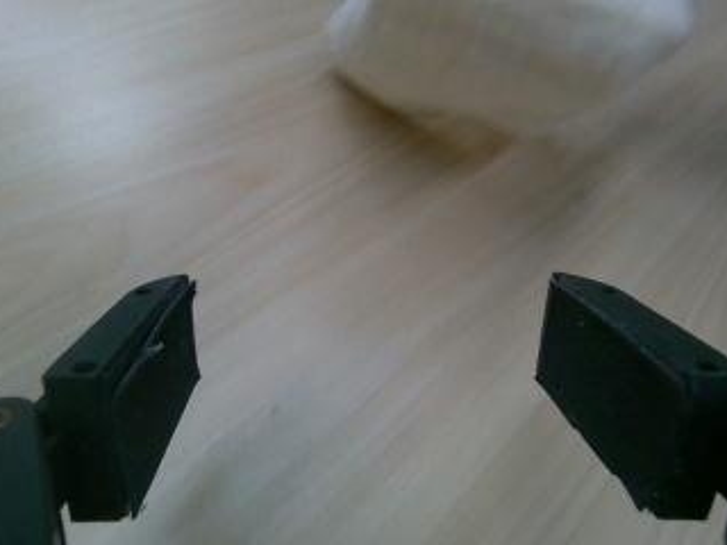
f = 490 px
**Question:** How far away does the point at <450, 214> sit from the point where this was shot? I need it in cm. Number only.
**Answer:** 21.3

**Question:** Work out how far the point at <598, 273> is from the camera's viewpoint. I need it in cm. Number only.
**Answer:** 21.1

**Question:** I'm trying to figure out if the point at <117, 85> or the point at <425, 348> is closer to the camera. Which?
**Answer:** point at <425, 348>

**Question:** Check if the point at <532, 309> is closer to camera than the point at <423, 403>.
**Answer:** no

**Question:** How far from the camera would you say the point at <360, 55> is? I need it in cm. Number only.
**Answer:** 22.7

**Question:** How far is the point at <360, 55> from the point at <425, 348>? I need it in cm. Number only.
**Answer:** 13.9

